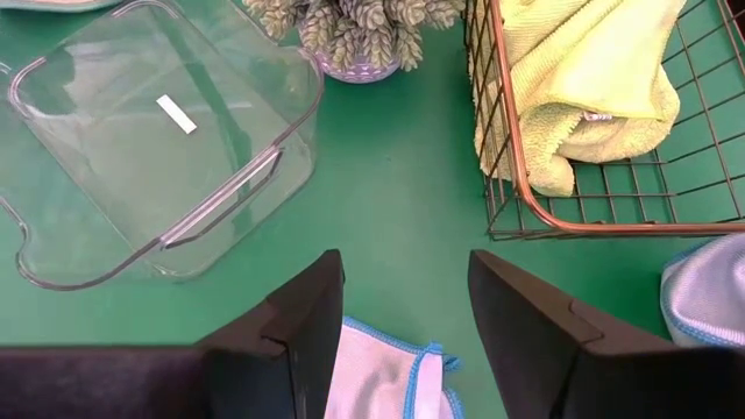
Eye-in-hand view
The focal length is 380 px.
Query: In the gripper's own coordinates, how far up or down is the lime green towel near (583, 80) from its approach axis? Give it in millimetres. Digits only. Use signs: + is up.
Result: +50
Query: What translation of the gripper, in its own frame, lands the fingertips on the grey-blue towel near (709, 291)? Give it in millimetres. Digits only. Positive means right and up and forward.
Result: [+186, -65, +92]
Query: How should I move — left/right, up/down — so the gripper aims at the spiky grey-green ball near (348, 28)? Give it in millimetres. Digits only. Positive means right and up.
Result: [-26, +80]
Query: fingertips to the spiky grey-green ball near (348, 28), forward component along the gripper's axis only? Give it in millimetres. Digits only.
Result: 160
